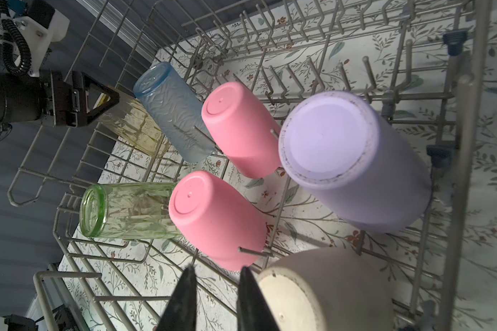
The horizontal offset in the image from the tool tip to the dish rack at (366, 22) is 22.6 cm right.
The lateral correction needed for the pink cup at (240, 122) is to the right.
The TCP, moving up or down in the tool frame to center on the dish rack at (366, 22), needs to go 7.5 cm up.
Looking down the gripper's axis, the fingertips are behind the pink cup at (240, 122) by 17.6 cm.
To be level with the dish rack at (366, 22), the gripper must still advance 32.5 cm.
